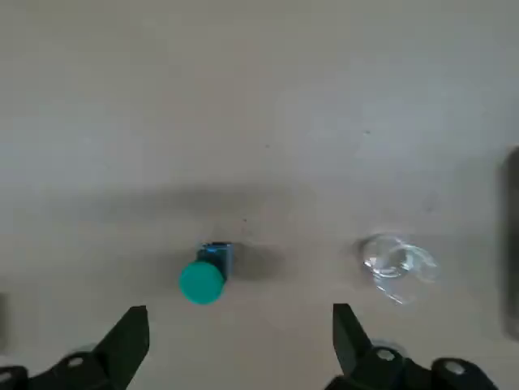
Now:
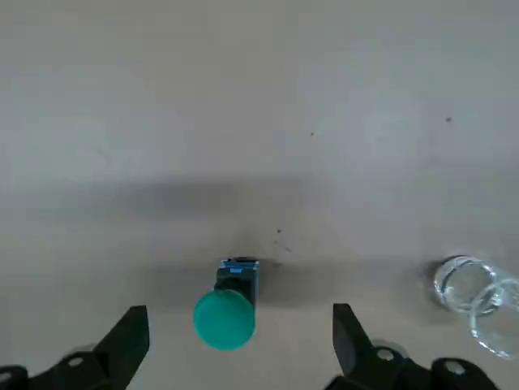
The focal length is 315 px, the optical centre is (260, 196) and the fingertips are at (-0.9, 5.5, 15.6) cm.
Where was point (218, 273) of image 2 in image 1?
[198, 252]
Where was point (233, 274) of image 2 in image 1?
[209, 252]
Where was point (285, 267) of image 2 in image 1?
[251, 249]
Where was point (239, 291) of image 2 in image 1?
[214, 264]
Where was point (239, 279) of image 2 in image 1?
[214, 256]
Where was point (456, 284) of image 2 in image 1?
[376, 256]
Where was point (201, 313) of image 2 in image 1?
[185, 277]
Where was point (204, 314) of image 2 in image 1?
[187, 277]
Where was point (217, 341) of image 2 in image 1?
[196, 296]
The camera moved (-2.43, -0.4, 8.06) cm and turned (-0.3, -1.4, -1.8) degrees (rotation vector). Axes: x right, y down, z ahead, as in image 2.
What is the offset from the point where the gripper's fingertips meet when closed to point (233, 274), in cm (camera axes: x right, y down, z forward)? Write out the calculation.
Match in image 1: (209, 252)
Lens distortion: small
Corrected for the turn = (209, 252) rotated by (0.3, 1.4, 1.8) degrees = (215, 249)
Parallax in y = 249 − 274 = -25 px
Pixels from centre = 249 − 196 = 53 px
Depth = (focal length × move down − pixels from centre × move ahead) ÷ parallax = (315 × (-0.4) − 53 × 8.06) ÷ (-25) = (-126 − 427.18) ÷ (-25) = -553.18 ÷ (-25) = 22.1 cm
Right of the camera = (x − centre x) × depth ÷ focal length = (233 − 260) × 22.1 ÷ 315 = -1.9 cm
Down from the camera = (y − centre y) × depth ÷ focal length = (274 − 196) × 22.1 ÷ 315 = 5.5 cm
From the fingertips = (right, down, depth) − fingertips = (-1.9, 5.5, 22.1) − (-0.9, 5.5, 15.6) = (-1.0, 0.0, 6.5) cm
Is that point where the fingertips would close? no
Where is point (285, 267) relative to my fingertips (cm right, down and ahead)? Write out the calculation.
Match in image 1: (251, 249)
Lens distortion: small
Corrected for the turn = (251, 249) rotated by (0.3, 1.4, 1.8) degrees = (257, 247)
Parallax in x = 257 − 285 = -28 px
Pixels from centre = 257 − 260 = -3 px
Depth = (focal length × move right − pixels from centre × move ahead) ÷ parallax = (315 × (-2.43) − (-3) × 8.06) ÷ (-28) = (-765.45 − (-24.18)) ÷ (-28) = -741.27 ÷ (-28) = 26.5 cm
Right of the camera = (x − centre x) × depth ÷ focal length = (285 − 260) × 26.5 ÷ 315 = 2.1 cm
Down from the camera = (y − centre y) × depth ÷ focal length = (267 − 196) × 26.5 ÷ 315 = 6.0 cm
From the fingertips = (right, down, depth) − fingertips = (2.1, 6.0, 26.5) − (-0.9, 5.5, 15.6) = (3.0, 0.5, 10.9) cm
Is that point where the fingertips would close? no
